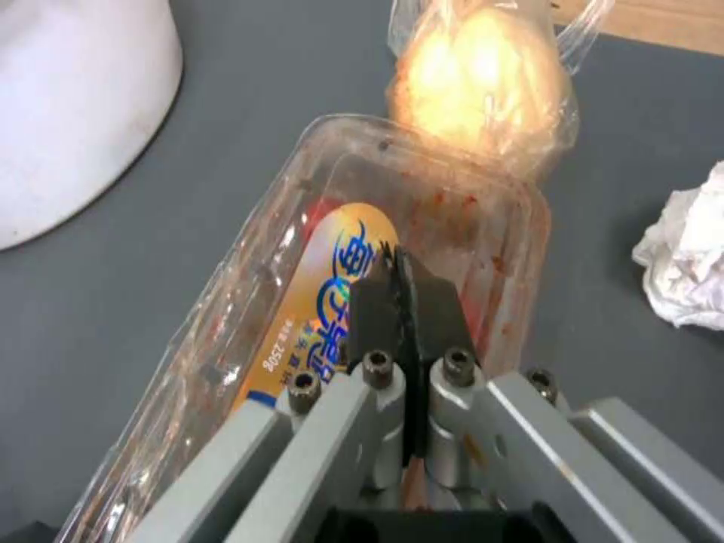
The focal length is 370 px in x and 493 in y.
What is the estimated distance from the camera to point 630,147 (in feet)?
0.557

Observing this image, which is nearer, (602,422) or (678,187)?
(602,422)

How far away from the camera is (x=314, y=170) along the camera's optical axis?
0.192m

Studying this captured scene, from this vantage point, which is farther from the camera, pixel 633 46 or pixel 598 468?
pixel 633 46

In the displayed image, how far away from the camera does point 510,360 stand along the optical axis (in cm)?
13.8

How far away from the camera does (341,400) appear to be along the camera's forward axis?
0.257 ft

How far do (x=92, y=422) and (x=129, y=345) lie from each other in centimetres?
2.8

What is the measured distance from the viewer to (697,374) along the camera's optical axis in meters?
0.126

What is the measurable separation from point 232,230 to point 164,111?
0.337ft

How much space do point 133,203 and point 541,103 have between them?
21.8 centimetres

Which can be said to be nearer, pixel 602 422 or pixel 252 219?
pixel 602 422

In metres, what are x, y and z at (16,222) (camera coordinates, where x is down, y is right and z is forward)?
(-0.018, -0.188, 0.196)

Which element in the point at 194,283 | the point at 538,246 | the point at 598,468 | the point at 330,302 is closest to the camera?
the point at 598,468

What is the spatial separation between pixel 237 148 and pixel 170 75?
0.247ft

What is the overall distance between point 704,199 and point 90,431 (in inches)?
9.44

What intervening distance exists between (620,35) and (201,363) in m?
0.255

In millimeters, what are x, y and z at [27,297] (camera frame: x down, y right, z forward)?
(12, -184, 198)

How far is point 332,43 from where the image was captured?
0.246 m

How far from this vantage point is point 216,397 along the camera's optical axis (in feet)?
0.490

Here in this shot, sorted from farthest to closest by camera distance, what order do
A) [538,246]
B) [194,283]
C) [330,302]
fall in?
[194,283] → [538,246] → [330,302]

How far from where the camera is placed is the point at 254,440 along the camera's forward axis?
0.072m

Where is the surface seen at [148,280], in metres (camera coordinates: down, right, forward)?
(0.005, -0.112, 0.188)

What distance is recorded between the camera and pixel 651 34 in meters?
0.201
